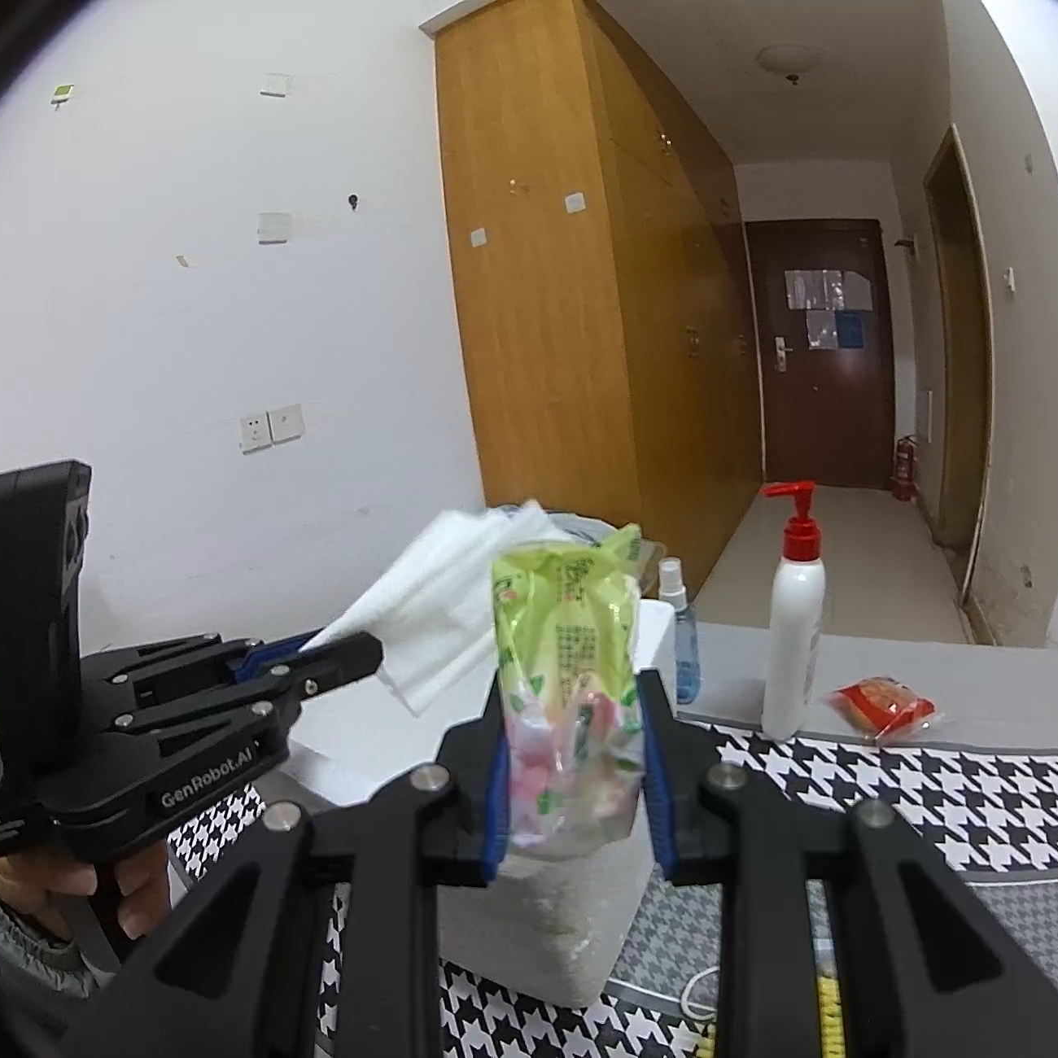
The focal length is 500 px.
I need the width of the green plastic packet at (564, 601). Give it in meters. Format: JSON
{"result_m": 0.028}
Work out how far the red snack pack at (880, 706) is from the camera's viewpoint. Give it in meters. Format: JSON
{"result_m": 0.332}
